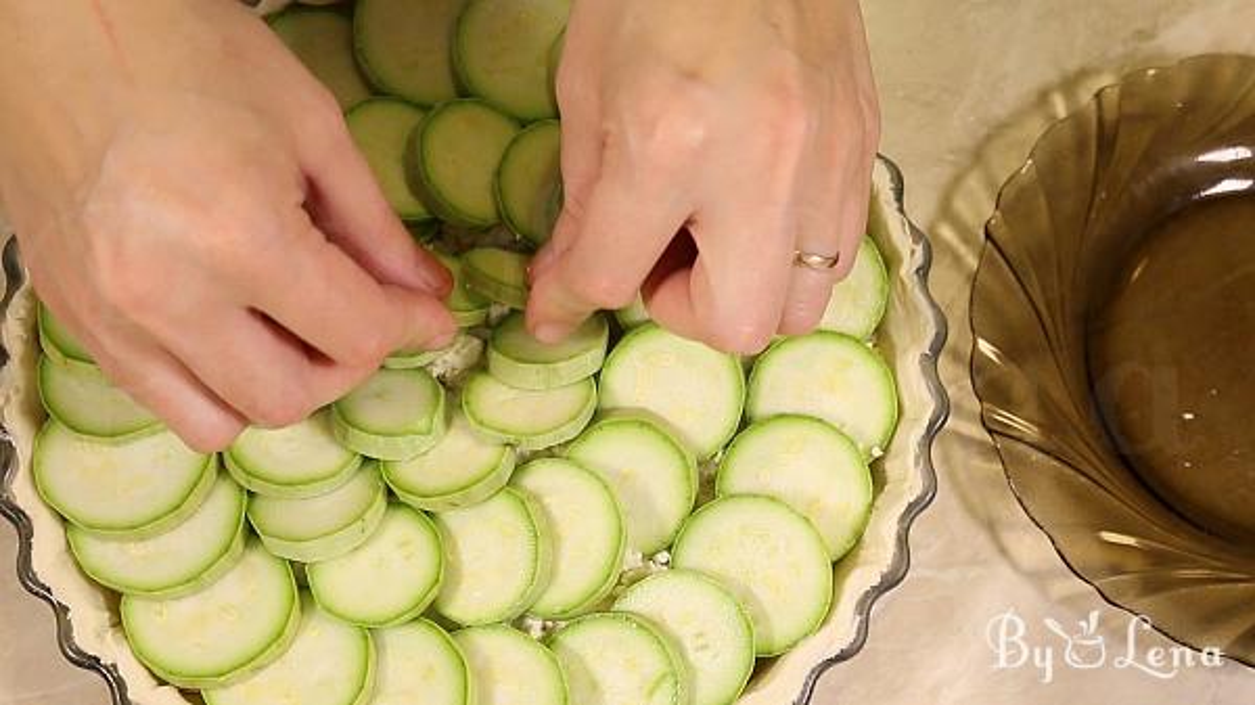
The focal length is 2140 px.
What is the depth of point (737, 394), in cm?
72.1
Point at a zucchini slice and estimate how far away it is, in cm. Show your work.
Location: (218, 624)
Endpoints: (137, 655), (295, 595)
Apparent size = √((295 - 137)² + (655 - 595)²) = 169 px
Physical size ≈ 5.3 cm
Distance = focal length · physical size / apparent size = 2140 · 5.3 / 169 = 67.1 cm
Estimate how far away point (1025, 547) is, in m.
0.791
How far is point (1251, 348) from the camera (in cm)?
78.4
